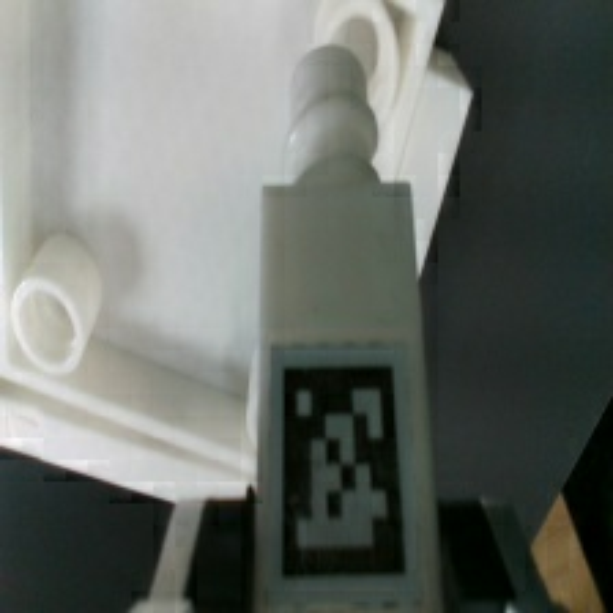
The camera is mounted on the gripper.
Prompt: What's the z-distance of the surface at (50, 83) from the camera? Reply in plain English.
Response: About 197 mm from the camera.

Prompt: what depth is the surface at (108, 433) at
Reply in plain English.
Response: About 227 mm from the camera.

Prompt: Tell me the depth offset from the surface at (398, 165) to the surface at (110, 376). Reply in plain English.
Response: It's 46 mm deeper.

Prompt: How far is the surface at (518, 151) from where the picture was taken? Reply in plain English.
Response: 213 mm.

